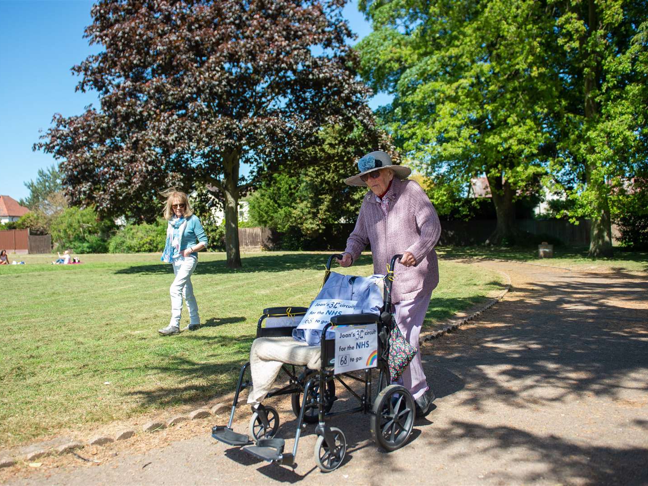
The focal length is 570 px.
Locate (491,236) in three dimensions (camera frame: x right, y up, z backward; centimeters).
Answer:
(1076, 39, -3665)

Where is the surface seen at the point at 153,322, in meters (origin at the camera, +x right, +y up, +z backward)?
(-2.74, -1.28, -9.14)

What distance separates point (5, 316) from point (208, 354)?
17.2ft

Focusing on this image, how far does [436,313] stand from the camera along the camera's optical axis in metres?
9.39

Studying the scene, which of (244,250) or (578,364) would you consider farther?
(244,250)

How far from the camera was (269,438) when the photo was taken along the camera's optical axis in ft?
12.1

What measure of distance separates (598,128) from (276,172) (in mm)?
12535

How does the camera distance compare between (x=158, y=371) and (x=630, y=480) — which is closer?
(x=630, y=480)

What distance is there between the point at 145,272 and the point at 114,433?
17852 millimetres

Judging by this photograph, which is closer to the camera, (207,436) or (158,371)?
(207,436)

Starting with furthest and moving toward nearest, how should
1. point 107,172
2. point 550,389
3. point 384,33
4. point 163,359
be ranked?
1. point 384,33
2. point 107,172
3. point 163,359
4. point 550,389

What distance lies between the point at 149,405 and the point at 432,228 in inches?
111

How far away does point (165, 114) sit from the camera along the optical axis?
1901cm

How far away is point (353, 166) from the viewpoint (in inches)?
1134

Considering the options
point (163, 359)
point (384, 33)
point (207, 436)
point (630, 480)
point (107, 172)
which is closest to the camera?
point (630, 480)

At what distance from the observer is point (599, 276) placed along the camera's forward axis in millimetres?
16547

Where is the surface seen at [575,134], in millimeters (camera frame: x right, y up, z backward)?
(9402, 4066, -21300)

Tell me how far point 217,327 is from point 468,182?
19700mm

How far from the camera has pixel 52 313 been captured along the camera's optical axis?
33.8ft

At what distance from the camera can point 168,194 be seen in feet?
27.4

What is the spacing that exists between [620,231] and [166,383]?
101 ft

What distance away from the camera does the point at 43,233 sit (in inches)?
2242

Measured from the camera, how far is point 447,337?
25.5 ft
